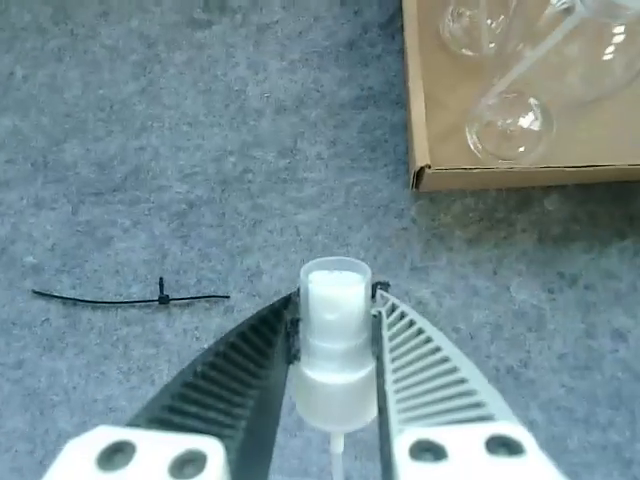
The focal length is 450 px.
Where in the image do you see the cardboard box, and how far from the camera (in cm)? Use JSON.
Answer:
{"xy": [520, 178], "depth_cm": 18.8}

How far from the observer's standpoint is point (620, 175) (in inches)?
7.34

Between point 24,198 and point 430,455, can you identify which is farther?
point 24,198

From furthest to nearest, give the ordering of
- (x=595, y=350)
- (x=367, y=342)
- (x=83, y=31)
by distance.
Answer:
(x=83, y=31)
(x=595, y=350)
(x=367, y=342)

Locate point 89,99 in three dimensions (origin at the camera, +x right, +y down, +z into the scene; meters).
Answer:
(-0.126, -0.077, 0.250)

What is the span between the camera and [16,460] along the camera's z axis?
0.761 feet

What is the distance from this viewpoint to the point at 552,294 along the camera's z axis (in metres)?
0.201

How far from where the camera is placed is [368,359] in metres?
0.126

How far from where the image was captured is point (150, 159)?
240 millimetres

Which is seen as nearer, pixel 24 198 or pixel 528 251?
pixel 528 251

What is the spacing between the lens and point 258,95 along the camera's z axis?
0.234m

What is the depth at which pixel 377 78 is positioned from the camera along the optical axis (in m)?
0.225

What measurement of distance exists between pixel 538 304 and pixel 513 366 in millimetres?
30

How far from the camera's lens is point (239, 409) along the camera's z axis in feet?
0.297

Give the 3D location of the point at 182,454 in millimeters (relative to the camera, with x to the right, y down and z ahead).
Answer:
(-22, 35, 74)

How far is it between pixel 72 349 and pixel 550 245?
9.43 inches

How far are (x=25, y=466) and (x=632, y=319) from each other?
30.0 centimetres

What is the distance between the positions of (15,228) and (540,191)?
27.1cm
